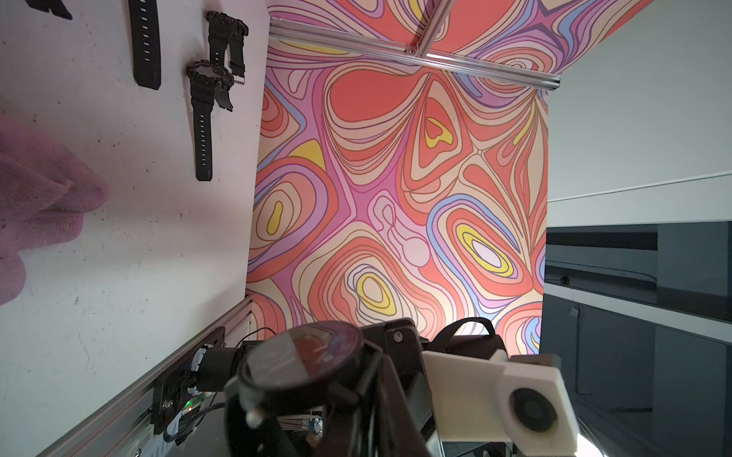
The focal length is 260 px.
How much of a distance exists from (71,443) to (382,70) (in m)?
0.912

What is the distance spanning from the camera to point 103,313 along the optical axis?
9.54 inches

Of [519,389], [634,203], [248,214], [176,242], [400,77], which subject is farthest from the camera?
[634,203]

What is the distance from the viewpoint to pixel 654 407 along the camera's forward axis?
162.7 cm

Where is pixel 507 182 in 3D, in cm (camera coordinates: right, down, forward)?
(46.3, -13.1, 84.6)

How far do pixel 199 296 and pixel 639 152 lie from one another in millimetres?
2217

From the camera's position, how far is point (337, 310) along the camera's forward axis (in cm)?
75.9

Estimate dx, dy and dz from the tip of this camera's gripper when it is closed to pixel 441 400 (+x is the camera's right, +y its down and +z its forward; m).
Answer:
(0.050, 0.060, 0.077)

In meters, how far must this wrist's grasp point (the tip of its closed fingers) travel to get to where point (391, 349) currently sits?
0.084

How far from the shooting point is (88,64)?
0.210 m

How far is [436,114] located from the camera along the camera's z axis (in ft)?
2.699

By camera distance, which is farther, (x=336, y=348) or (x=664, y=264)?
(x=664, y=264)

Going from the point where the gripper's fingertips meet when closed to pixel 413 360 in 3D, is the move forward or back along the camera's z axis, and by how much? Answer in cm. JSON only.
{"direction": "forward", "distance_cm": 7.7}

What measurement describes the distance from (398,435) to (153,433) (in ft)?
1.430

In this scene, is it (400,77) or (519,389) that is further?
(400,77)

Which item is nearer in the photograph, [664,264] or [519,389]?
[519,389]

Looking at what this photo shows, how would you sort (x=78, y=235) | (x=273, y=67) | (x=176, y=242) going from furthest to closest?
(x=273, y=67)
(x=176, y=242)
(x=78, y=235)

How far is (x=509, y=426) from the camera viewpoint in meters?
0.141

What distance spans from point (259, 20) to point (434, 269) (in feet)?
2.536

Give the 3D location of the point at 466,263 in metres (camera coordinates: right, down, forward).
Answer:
(0.316, 0.115, 0.816)

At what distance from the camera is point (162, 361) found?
1.128ft

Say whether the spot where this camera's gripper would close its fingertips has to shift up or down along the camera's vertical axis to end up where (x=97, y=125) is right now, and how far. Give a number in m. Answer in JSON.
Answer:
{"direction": "up", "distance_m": 0.131}

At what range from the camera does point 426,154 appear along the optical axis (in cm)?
81.0

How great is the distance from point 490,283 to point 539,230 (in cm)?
24.0

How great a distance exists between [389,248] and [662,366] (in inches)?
81.78

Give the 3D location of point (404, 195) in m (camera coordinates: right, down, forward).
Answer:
(0.116, -0.087, 0.795)

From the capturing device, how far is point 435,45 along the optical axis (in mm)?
781
